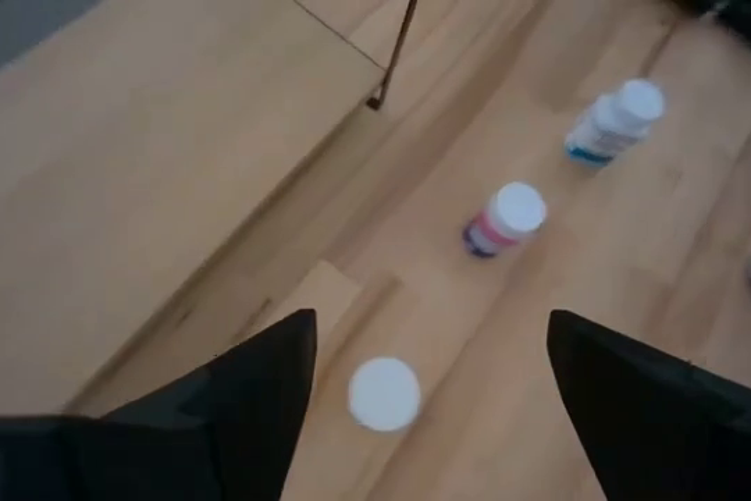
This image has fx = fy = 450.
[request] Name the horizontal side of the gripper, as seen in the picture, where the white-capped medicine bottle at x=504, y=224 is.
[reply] right
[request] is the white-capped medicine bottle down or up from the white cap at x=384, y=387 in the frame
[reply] up
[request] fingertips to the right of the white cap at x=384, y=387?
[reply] yep
